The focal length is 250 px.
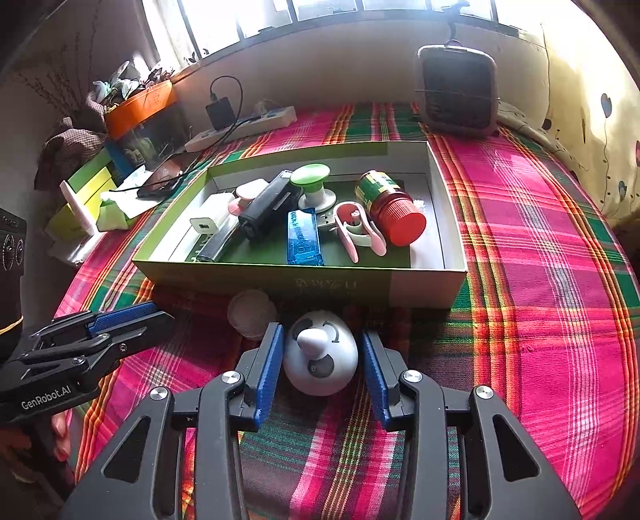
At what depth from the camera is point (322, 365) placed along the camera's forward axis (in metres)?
0.10

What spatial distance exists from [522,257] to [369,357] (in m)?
0.14

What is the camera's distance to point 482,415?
53mm

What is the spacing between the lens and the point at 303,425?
0.343ft

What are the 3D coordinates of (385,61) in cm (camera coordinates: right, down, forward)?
(13.3, -41.3, 34.9)

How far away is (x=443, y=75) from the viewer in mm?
214

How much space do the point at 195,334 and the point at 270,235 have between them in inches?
3.84

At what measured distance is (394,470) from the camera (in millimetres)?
80

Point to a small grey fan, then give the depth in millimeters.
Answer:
(457, 89), 219 millimeters

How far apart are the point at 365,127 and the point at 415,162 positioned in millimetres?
173

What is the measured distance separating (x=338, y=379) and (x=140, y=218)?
1.246 feet

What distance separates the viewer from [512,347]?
0.329 ft

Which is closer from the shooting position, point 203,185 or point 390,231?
point 390,231

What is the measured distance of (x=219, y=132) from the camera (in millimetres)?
430

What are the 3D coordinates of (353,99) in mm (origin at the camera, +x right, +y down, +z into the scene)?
(76, -364, 435)

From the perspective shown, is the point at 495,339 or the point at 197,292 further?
the point at 197,292

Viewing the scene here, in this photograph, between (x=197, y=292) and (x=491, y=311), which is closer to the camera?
(x=491, y=311)

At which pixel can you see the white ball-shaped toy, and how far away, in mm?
(320, 354), 104 mm

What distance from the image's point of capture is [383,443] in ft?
0.30
